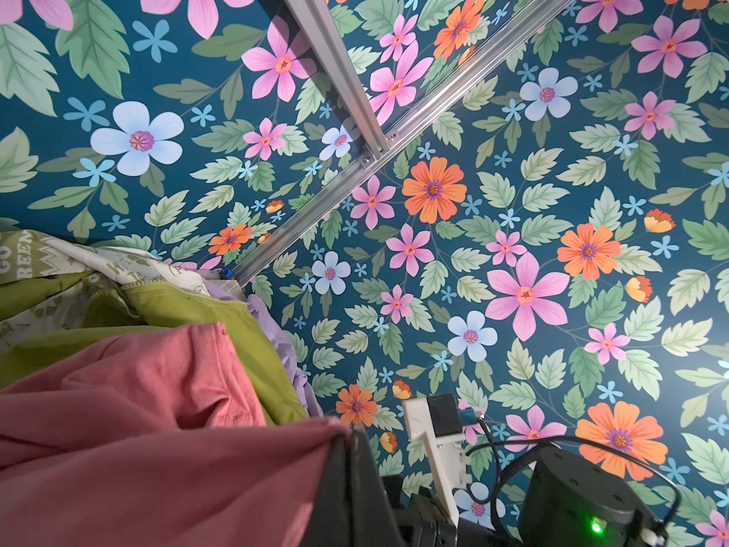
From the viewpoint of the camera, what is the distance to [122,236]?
40.2 cm

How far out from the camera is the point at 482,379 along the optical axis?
0.573m

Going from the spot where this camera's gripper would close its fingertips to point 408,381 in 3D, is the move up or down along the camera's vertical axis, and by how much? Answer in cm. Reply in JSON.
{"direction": "down", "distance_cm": 15.0}

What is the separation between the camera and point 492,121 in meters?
0.576

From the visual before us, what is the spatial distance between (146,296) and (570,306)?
620mm

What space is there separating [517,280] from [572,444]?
0.899 feet

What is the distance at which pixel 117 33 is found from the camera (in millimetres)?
239

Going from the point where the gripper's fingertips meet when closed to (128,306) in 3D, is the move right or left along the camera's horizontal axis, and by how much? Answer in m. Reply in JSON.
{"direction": "left", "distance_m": 0.232}

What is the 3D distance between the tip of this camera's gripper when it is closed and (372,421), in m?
0.585

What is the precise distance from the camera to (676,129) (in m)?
0.501

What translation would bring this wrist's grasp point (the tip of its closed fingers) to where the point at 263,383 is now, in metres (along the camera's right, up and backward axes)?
(-0.123, -0.076, -0.280)

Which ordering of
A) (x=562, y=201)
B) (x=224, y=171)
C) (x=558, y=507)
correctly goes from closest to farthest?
(x=558, y=507)
(x=224, y=171)
(x=562, y=201)

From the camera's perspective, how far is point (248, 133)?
399 millimetres

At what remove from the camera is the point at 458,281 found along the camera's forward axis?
0.587 metres

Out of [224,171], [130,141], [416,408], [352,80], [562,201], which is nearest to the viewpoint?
[416,408]

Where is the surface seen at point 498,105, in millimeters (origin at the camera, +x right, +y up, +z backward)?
(245, 288, -574)

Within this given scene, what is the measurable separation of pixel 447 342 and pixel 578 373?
0.217m

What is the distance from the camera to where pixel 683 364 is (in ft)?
1.614

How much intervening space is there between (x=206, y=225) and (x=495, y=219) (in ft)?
1.664

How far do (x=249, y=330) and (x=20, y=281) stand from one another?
21.9cm

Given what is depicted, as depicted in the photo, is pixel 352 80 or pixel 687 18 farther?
pixel 687 18

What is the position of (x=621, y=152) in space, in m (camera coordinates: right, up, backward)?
(0.422, 0.185, -0.520)

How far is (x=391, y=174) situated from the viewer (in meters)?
0.625

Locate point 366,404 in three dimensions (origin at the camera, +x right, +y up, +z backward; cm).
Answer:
(0.1, -25.5, -63.3)

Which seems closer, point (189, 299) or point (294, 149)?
point (189, 299)

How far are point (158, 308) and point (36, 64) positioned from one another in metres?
0.201
